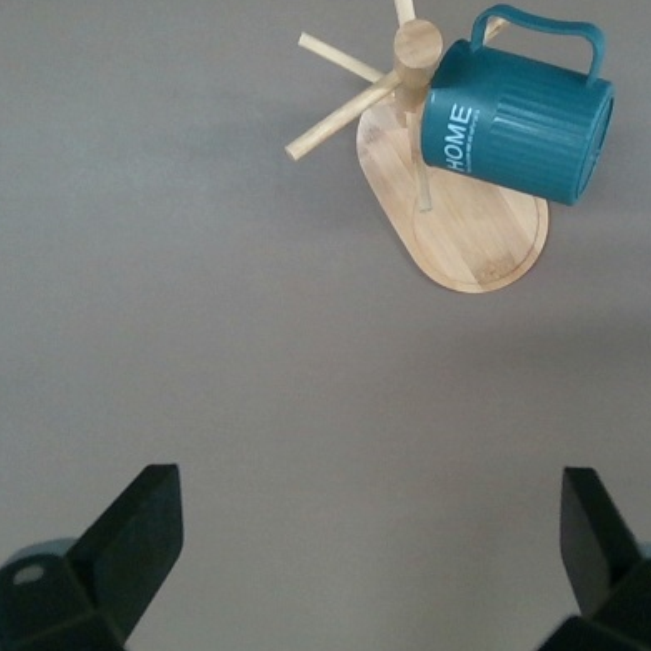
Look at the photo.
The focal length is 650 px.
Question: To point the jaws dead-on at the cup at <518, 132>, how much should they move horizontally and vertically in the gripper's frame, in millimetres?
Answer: 70 mm right and 117 mm up

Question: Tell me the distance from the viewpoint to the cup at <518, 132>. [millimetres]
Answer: 363 mm

